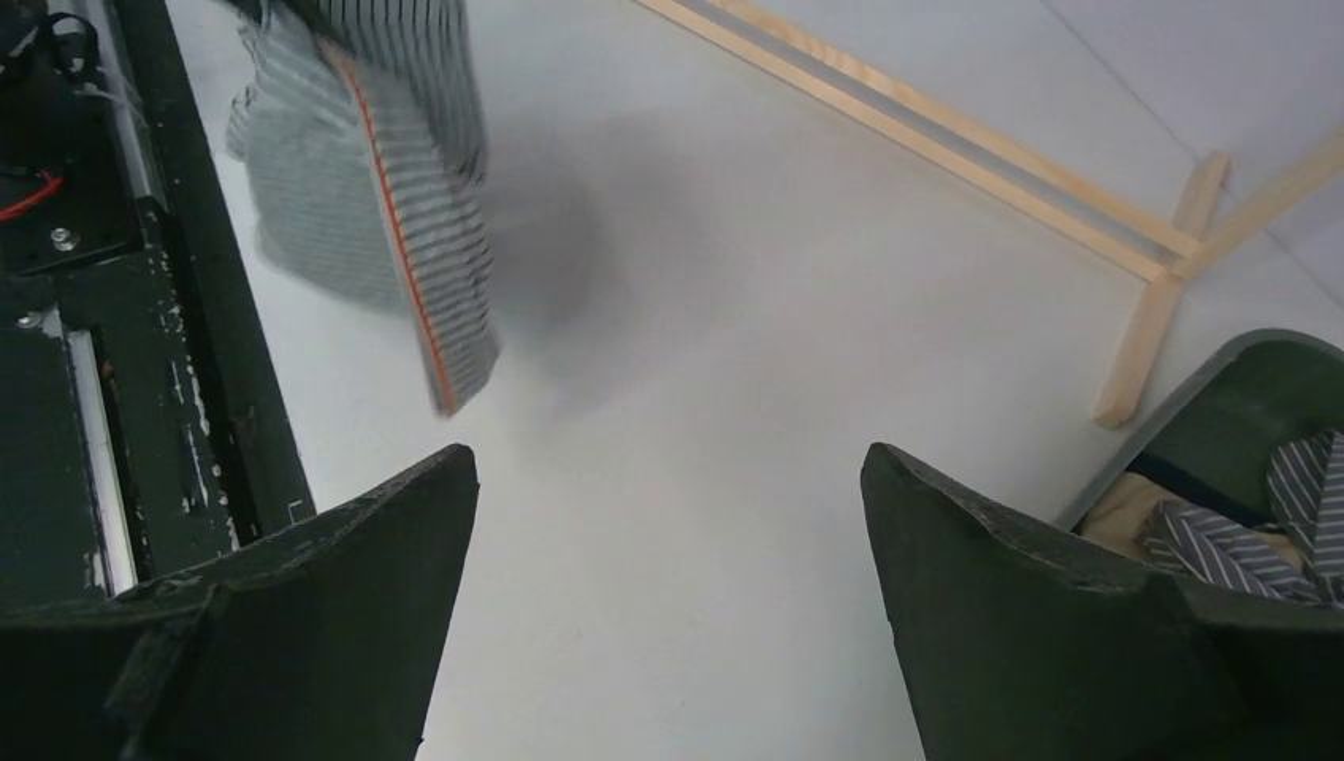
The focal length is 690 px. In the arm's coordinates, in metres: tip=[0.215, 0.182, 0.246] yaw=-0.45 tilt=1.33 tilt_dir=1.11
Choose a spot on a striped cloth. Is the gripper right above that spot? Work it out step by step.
Striped cloth: pixel (357, 130)
Spot straight below the gripper: (649, 600)
Error right in the picture ≈ -0.123 m
Error up in the picture ≈ 0.157 m
Picture right, in the arm's axes = (cos(yaw), sin(yaw)) = (cos(-0.45), sin(-0.45)) = (0.900, -0.435)
Picture up, in the arm's axes = (-sin(yaw), cos(yaw)) = (0.435, 0.900)
Move = error right × picture right + error up × picture up = -0.123 × (0.900, -0.435) + 0.157 × (0.435, 0.900) = (-0.042, 0.195) m
Target = tip + move = (0.215, 0.182) + (-0.042, 0.195) = (0.173, 0.377) m
Length of the move = √((-0.042)² + 0.195²) = 0.199 m
Lined up (within 0.02 m)? 0.199 ≥ 0.02, so no
